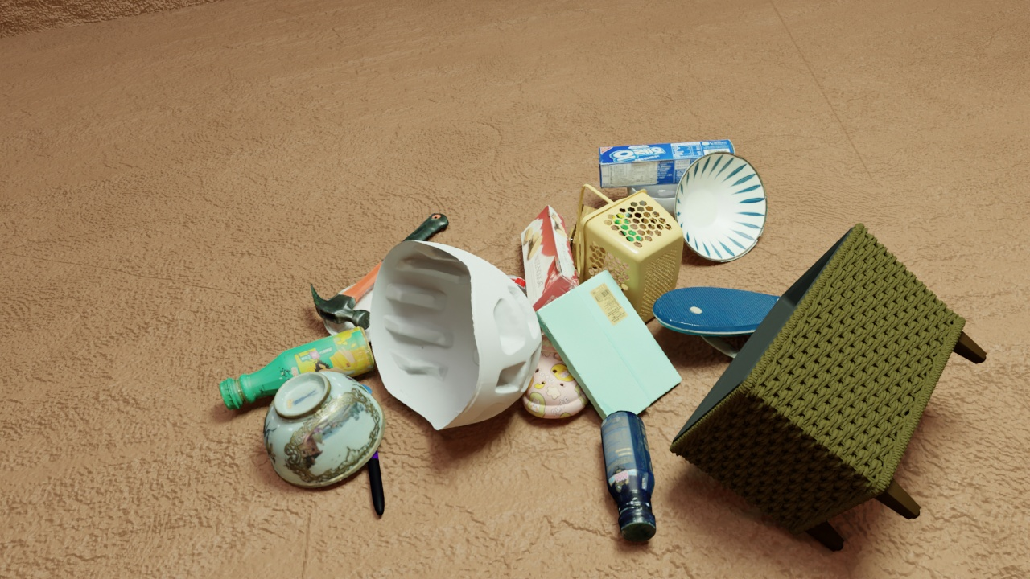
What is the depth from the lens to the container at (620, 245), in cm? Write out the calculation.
Edge pixels: (644, 190), (644, 321)
True size across the line of sight ~ 19.4 cm
Size in the image = 321 - 190 = 131 px
Focal length ~ 740 px
Depth = focal length * true size / size in the image = 740 * 19.4 / 131 = 109.6 cm
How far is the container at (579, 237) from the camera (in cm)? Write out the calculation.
Edge pixels: (605, 204), (579, 270)
True size across the line of sight ~ 11.8 cm
Size in the image = sqrt((605 - 579)**2 + (270 - 204)**2) = 71 px
Depth = focal length * true size / size in the image = 740 * 11.8 / 71 = 123.0 cm
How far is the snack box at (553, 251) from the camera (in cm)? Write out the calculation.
Edge pixels: (540, 211), (559, 296)
True size across the line of sight ~ 13.5 cm
Size in the image = sqrt((559 - 540)**2 + (296 - 211)**2) = 87 px
Depth = focal length * true size / size in the image = 740 * 13.5 / 87 = 114.8 cm
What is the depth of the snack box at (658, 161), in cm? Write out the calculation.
Edge pixels: (599, 161), (734, 152)
True size across the line of sight ~ 23.3 cm
Size in the image = sqrt((734 - 599)**2 + (161 - 152)**2) = 135 px
Depth = focal length * true size / size in the image = 740 * 23.3 / 135 = 127.7 cm
